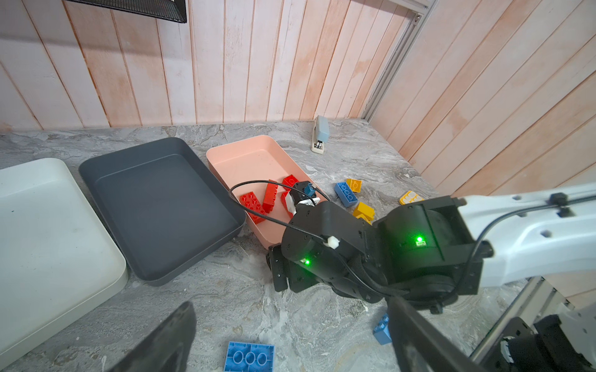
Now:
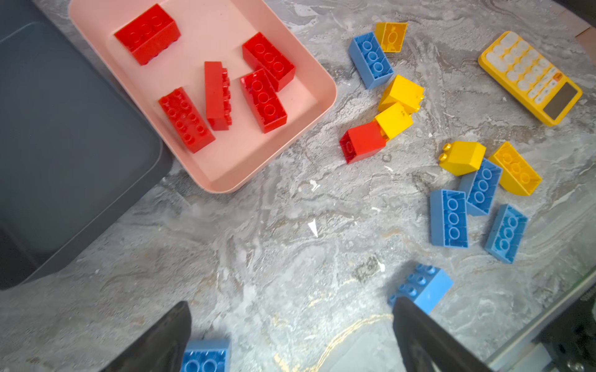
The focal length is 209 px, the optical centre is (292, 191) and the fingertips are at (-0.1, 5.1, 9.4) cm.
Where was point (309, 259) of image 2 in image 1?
[320, 297]
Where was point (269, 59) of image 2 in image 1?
[296, 186]
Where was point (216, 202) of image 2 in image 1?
[264, 255]
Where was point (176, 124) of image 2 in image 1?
[250, 207]
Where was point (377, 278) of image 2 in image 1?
[364, 316]
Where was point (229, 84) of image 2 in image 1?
[276, 192]
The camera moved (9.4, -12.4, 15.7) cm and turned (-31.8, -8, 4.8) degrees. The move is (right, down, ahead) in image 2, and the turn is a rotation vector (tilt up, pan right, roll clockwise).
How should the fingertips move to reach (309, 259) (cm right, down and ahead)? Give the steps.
Same point in image 1: (320, 297)
Lens distortion: small
Without the rotation = (320, 297) rotated by (31.8, 8, -4.8) degrees = (350, 170)
Disparity in y = 170 - 259 = -89 px
Pixels from centre = 170 - 191 = -21 px
Depth = (focal length × move down - pixels from centre × move ahead) / disparity = (209 × (-12.4) - (-21) × 15.7) / (-89) = (-2591.6 - (-329.7)) / (-89) = -2261.9 / (-89) = 25.4 cm
Right of the camera ≈ 2.1 cm
Down from the camera ≈ 7.7 cm
Offset = (right, down, depth) - fingertips = (2.1, 7.7, 25.4) - (-0.1, 5.1, 9.4) = (2.2, 2.6, 16.0) cm
Between the fingers? no
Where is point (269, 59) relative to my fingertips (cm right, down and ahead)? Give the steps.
Same point in image 1: (296, 186)
Lens distortion: small
Without the rotation = (296, 186) rotated by (31.8, 8, -4.8) degrees = (324, 51)
Disparity in x = 324 - 269 = 55 px
Pixels from centre = 324 - 292 = 32 px
Depth = (focal length × move right - pixels from centre × move ahead) / disparity = (209 × 9.4 - 32 × 15.7) / 55 = (1964.6 - 502.4) / 55 = 1462.2 / 55 = 26.6 cm
Right of the camera ≈ -2.8 cm
Down from the camera ≈ -15.9 cm
Offset = (right, down, depth) - fingertips = (-2.8, -15.9, 26.6) - (-0.1, 5.1, 9.4) = (-2.7, -21.0, 17.2) cm
Between the fingers? no
